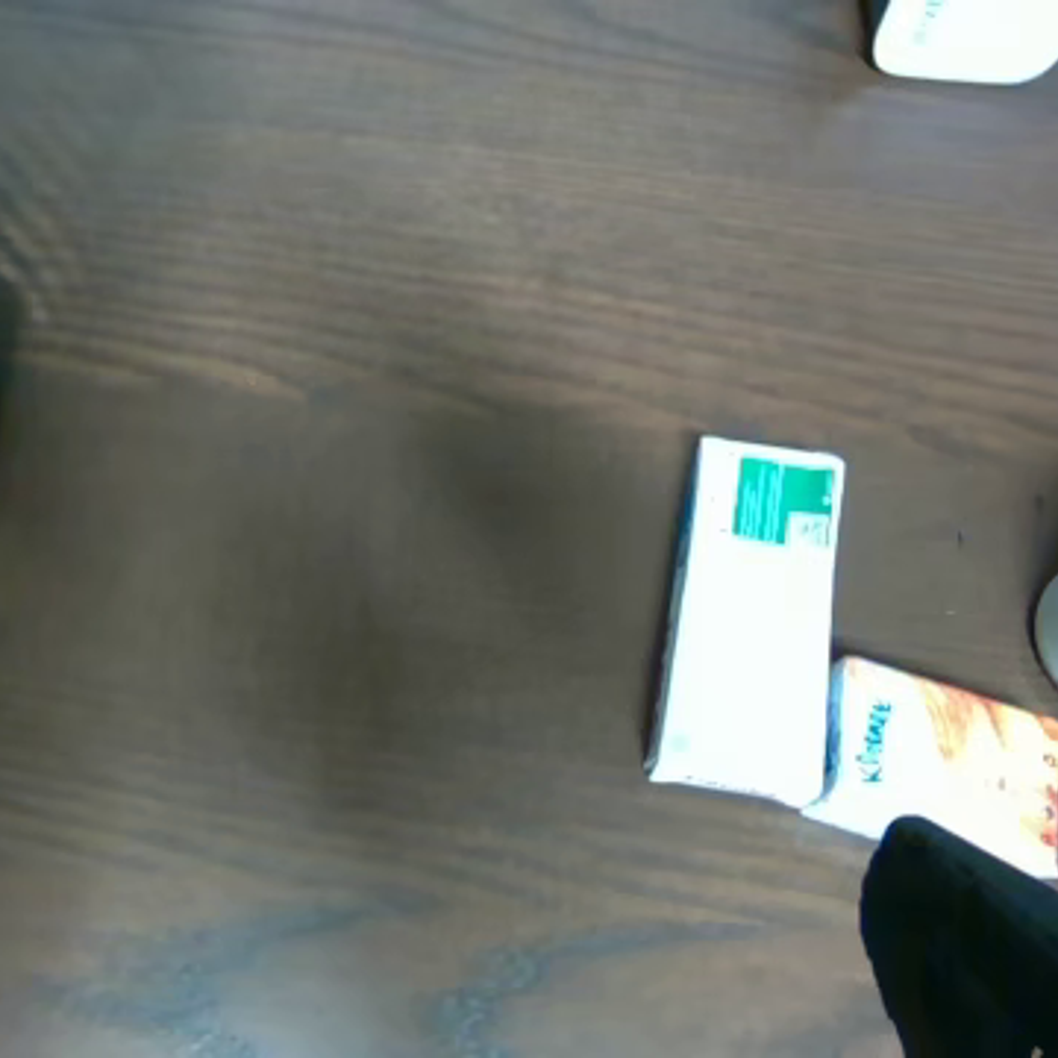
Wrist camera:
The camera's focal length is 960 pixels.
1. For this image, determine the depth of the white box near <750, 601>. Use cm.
32.0cm
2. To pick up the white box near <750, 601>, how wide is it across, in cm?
5.2cm
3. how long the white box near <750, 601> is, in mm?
121mm
